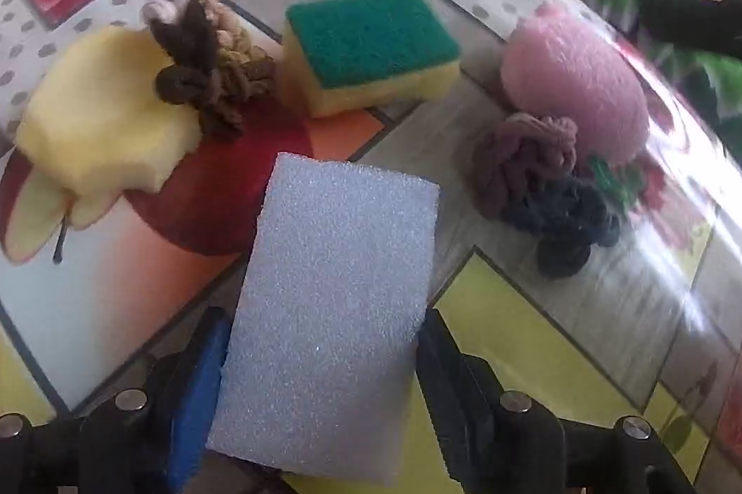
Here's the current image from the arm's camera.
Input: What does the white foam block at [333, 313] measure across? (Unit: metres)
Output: About 0.047 m across.
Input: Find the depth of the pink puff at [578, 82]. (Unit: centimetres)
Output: Roughly 13.3 cm.
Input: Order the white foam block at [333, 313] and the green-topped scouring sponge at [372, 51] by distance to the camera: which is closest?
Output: The white foam block, I think.
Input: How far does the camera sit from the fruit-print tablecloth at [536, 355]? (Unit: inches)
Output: I'd say 5.2 in.
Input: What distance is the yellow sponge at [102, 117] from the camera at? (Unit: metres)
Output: 0.120 m from the camera.
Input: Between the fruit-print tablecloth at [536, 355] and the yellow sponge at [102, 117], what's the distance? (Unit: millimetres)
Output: They're about 165 mm apart.
